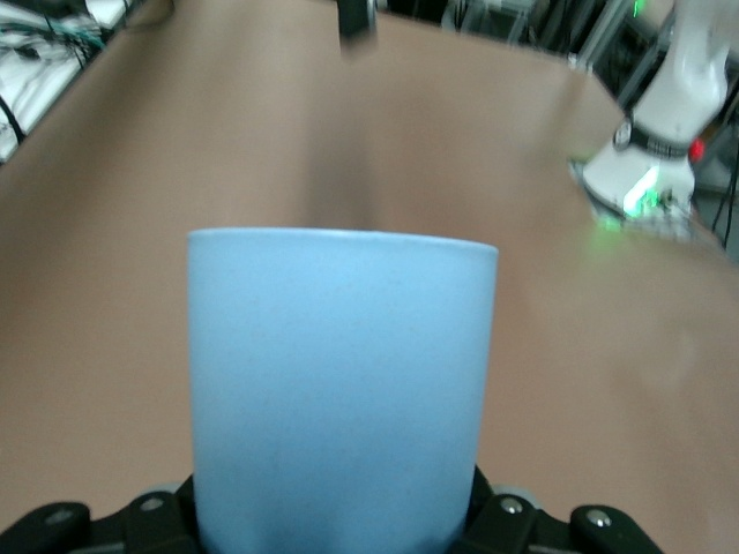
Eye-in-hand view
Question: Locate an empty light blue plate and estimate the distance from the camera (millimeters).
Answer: Not found

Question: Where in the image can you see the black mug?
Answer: Not in frame

Question: Check whether the distance from the camera to the cup at (343, 381) is below 200 millimetres.
Answer: Yes

